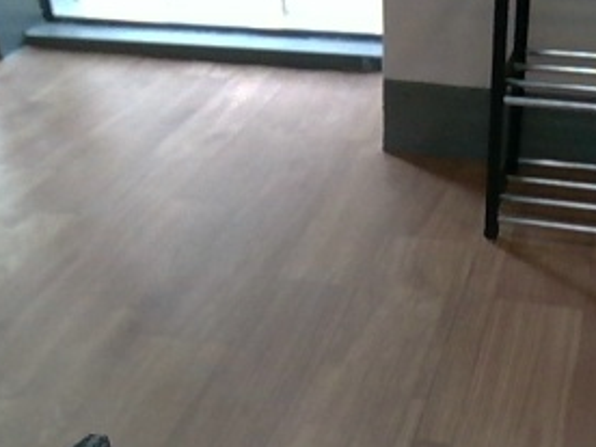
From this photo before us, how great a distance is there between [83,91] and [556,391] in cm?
117.2

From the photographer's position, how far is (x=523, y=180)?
4.079 feet

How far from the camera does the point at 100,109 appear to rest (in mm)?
1627

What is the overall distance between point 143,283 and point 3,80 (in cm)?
87.2

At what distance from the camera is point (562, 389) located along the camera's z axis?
33.37 inches

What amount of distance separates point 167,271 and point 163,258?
34 mm

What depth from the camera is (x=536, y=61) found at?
1.216 m

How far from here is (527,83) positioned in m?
1.220

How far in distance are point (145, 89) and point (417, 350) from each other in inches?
38.18

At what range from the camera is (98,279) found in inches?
43.59

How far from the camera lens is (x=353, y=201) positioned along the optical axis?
4.074 feet

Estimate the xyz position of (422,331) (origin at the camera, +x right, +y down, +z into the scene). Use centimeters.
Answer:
(14.0, 12.1, 95.2)

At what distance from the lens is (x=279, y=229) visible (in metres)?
1.184

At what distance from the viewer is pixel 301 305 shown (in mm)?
1019

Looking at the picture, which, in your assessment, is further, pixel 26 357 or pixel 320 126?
pixel 320 126

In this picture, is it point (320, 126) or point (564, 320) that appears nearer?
point (564, 320)

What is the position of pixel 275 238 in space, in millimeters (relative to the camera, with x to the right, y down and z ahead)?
(-28, 21, 1167)

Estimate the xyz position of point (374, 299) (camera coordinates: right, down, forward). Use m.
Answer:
(0.092, 0.090, 1.016)

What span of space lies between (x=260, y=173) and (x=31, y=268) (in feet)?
1.226

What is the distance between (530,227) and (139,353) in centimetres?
54.1
